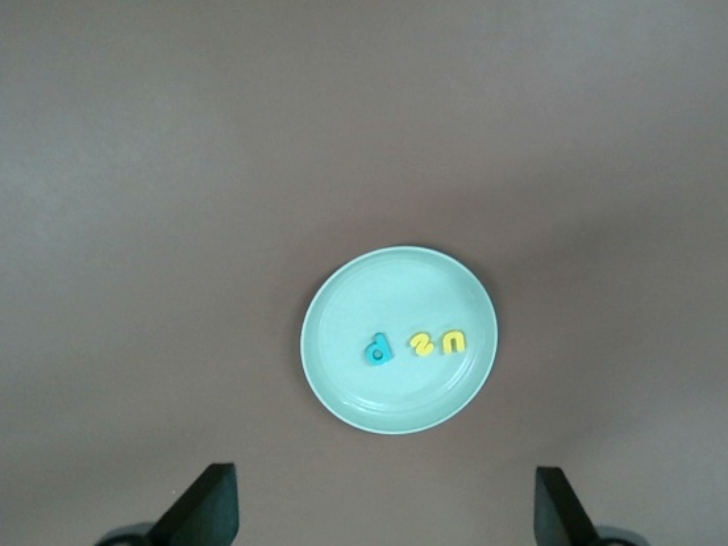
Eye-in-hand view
Q1. Check the distance from my fingertips to the blue plate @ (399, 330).
A1. Around 36.3 cm to the blue plate.

